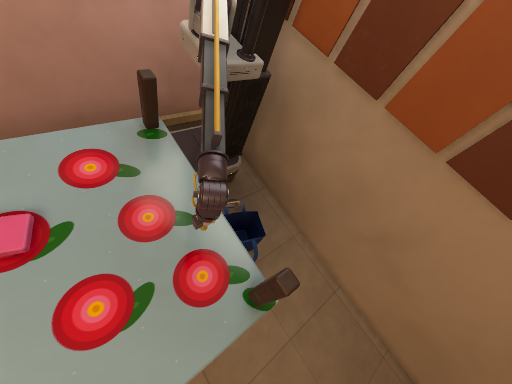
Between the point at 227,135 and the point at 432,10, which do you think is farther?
the point at 227,135

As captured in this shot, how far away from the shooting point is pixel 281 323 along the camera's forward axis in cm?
140.0

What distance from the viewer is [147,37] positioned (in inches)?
52.89

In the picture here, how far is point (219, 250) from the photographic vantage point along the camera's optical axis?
764 millimetres

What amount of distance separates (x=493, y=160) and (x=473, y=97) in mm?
243

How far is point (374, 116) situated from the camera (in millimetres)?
1066

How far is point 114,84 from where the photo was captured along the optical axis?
4.749ft

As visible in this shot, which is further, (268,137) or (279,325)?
(268,137)

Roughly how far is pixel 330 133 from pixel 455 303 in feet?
3.55

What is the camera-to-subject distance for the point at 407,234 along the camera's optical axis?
1148 millimetres

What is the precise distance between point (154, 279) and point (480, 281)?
136.0cm

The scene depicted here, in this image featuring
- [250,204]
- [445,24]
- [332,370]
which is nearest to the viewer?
[445,24]

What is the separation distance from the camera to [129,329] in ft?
1.89

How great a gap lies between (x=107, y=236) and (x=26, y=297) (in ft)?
0.70

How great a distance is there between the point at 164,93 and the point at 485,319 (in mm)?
2367

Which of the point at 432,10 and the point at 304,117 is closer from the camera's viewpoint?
the point at 432,10

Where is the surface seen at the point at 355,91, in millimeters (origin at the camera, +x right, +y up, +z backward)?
(502, 507, -1093)

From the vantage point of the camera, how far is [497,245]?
0.89m

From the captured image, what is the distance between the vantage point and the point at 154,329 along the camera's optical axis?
1.940 feet

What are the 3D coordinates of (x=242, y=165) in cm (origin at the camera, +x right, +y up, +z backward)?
(-12.6, 24.7, -202.1)

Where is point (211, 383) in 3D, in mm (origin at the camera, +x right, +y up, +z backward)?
(-233, -1005, -1137)

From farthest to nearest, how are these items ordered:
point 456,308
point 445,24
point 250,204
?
1. point 250,204
2. point 456,308
3. point 445,24

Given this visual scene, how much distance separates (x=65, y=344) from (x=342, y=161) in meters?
1.35
